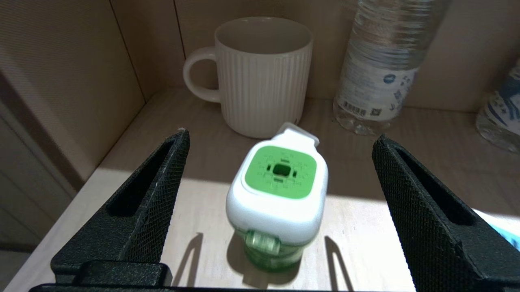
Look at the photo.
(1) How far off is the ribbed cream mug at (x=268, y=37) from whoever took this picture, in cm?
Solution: 27.2 cm
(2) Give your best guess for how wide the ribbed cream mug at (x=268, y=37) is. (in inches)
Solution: 4.7 in
